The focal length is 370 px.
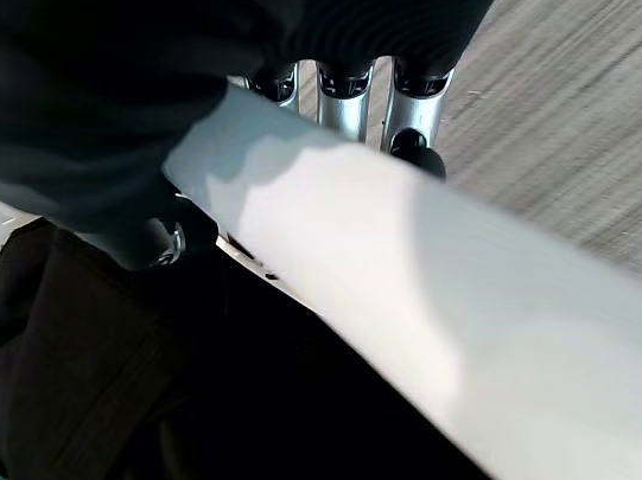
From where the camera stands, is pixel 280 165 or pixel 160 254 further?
pixel 160 254

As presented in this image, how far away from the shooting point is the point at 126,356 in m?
0.106

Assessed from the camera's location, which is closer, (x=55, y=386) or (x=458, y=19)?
(x=458, y=19)

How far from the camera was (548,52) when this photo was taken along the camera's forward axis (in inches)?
25.80

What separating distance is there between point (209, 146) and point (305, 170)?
2.5 cm

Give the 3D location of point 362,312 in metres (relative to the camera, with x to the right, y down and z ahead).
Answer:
(0.007, 0.013, 0.064)

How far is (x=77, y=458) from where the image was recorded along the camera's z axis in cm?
10.5

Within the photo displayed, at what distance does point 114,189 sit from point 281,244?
3.5cm

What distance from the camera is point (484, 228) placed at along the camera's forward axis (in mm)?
62

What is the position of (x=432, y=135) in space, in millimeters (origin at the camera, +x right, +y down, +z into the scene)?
(34, -32, 117)

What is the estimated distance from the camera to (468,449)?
60 mm

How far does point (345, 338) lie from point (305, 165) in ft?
0.114

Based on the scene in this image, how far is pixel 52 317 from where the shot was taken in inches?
4.42

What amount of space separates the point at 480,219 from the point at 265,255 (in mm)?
40

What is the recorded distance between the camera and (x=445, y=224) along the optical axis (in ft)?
0.203

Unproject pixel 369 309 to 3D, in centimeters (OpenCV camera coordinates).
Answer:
(0.8, 1.2, 6.3)

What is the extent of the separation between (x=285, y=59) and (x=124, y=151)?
0.032 metres

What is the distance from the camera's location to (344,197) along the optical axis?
2.51 inches

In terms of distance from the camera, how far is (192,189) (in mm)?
85

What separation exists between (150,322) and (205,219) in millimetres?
36

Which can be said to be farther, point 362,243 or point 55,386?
point 55,386
